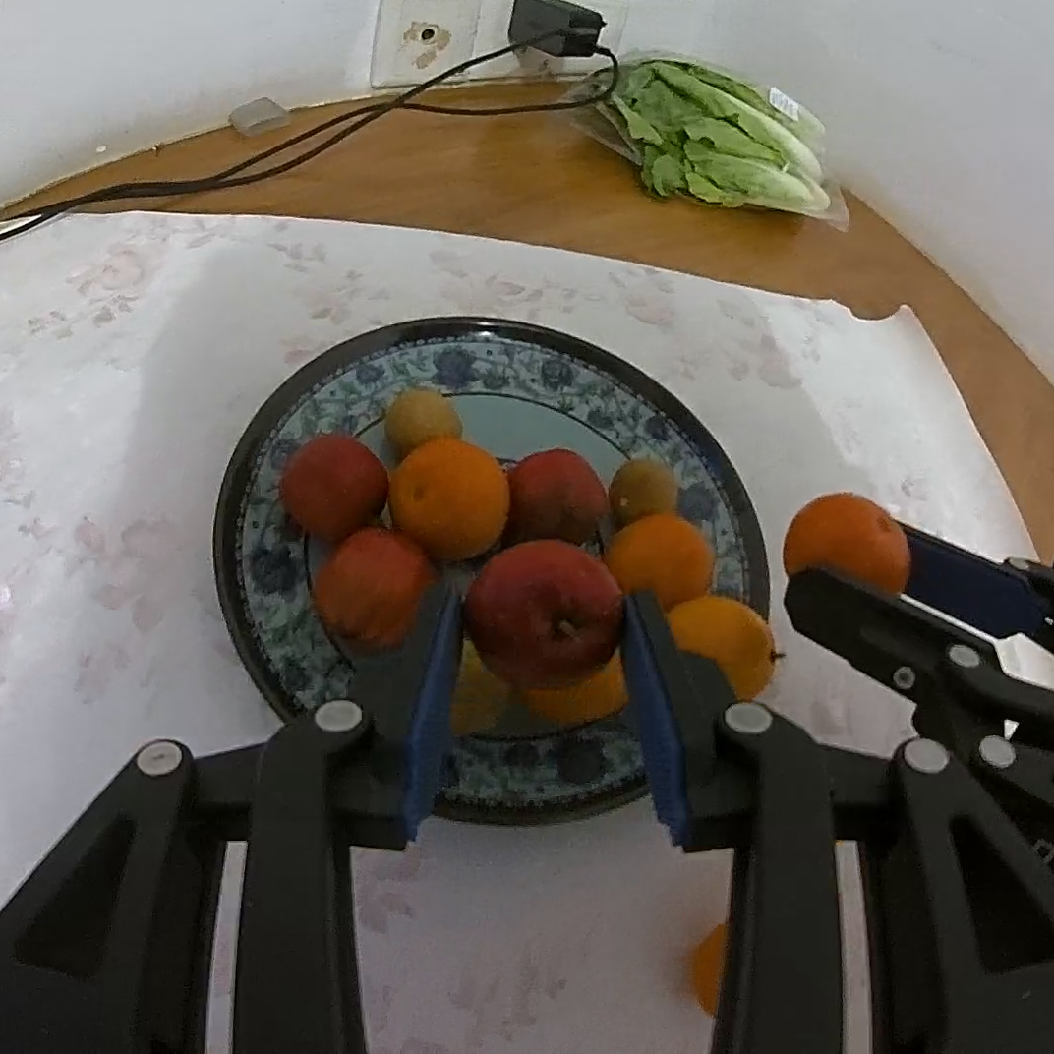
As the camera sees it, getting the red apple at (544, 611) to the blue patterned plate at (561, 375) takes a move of 1 centimeter to the right, 6 centimeters up and 13 centimeters forward.
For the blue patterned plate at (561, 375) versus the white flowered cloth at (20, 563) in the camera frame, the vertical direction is up.
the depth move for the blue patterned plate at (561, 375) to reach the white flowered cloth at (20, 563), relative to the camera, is closer
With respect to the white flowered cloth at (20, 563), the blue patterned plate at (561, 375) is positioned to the right in the frame.
